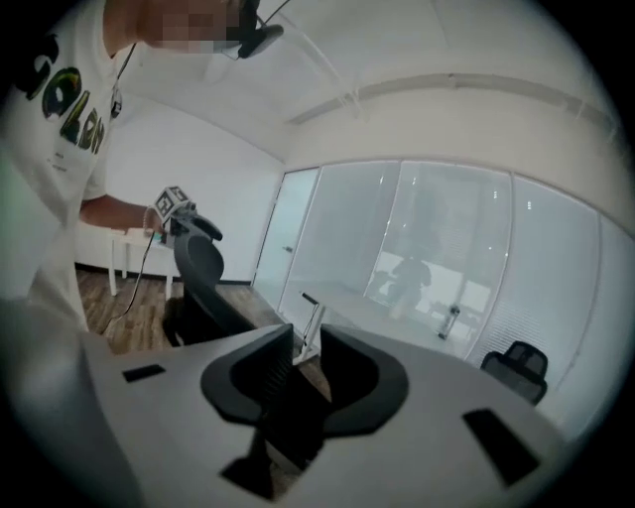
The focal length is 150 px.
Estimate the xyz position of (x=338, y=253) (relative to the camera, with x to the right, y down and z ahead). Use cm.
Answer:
(29.3, 0.2, 168.8)

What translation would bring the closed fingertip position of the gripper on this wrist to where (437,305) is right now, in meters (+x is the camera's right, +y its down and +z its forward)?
(1.006, 0.365, 0.863)

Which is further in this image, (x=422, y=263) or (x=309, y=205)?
(x=309, y=205)

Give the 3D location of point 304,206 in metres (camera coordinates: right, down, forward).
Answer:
(-0.136, -0.705, 2.208)

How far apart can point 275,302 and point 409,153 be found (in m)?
2.700

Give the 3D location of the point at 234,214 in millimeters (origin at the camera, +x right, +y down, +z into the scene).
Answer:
(-1370, -675, 2404)

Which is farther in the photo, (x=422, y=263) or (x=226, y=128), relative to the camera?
(x=226, y=128)

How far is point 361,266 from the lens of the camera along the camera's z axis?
4.860 ft

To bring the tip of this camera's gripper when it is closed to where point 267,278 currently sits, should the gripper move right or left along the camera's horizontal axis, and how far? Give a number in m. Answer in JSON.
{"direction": "left", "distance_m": 0.803}

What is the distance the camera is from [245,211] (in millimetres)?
2503

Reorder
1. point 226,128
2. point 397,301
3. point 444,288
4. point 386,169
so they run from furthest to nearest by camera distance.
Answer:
1. point 226,128
2. point 386,169
3. point 397,301
4. point 444,288

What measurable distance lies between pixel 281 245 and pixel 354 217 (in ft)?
4.317

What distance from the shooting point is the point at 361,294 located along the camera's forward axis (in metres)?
1.435

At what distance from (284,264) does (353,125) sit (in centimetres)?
235.1

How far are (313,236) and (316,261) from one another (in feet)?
1.131

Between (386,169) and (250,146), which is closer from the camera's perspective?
(386,169)

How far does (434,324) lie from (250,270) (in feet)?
9.536

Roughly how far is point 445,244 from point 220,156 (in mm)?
3211

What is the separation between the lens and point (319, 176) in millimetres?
2076

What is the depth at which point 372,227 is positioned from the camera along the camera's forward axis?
1461mm

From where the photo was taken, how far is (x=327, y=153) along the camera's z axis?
200.4 centimetres

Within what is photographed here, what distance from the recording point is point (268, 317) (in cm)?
210.4

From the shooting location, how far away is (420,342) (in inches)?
28.41

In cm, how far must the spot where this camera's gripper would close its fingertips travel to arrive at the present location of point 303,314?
196.0

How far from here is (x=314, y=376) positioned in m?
1.257

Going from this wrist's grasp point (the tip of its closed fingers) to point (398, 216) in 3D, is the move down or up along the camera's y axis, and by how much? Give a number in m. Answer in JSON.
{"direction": "up", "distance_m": 0.402}

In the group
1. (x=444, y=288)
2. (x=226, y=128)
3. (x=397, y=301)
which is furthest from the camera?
(x=226, y=128)
